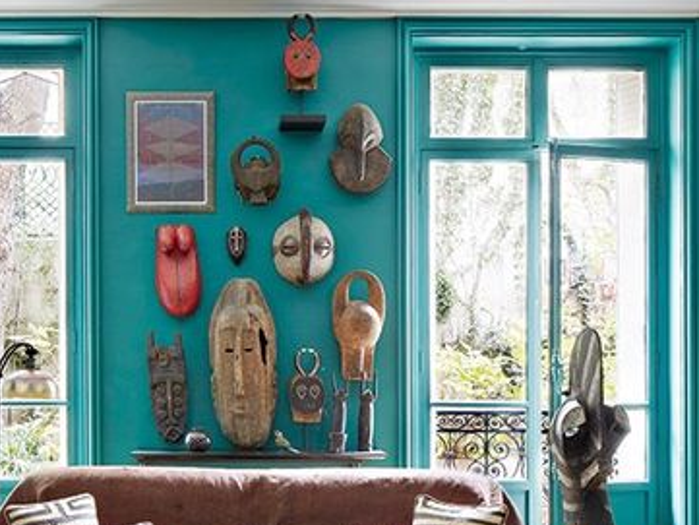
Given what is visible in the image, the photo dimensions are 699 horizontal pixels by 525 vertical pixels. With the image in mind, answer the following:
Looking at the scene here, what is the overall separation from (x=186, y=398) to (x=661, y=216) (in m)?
2.89

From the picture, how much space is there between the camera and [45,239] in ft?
20.9

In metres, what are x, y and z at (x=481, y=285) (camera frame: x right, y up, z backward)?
(0.75, -0.13, -6.33)

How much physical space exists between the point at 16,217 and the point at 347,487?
2938 millimetres

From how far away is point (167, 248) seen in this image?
19.8ft

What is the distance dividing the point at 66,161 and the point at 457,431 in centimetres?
270

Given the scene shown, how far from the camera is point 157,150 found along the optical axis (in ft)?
20.2

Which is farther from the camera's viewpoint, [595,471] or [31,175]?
[31,175]

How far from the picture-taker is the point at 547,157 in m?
6.36

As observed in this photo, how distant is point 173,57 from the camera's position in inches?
245

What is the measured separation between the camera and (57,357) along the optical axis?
627 centimetres

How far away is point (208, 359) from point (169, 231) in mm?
729

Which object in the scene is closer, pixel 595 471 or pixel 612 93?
pixel 595 471

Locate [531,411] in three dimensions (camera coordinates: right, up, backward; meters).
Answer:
(1.03, -0.84, -6.20)

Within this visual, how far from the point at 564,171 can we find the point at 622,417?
5.27 feet

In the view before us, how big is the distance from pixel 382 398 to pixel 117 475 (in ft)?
6.36

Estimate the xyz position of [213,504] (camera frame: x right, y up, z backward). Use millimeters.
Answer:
(-545, -974, -4416)

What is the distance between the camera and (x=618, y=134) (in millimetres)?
6449

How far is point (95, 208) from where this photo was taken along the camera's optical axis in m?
6.14

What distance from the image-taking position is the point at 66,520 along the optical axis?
4163 millimetres
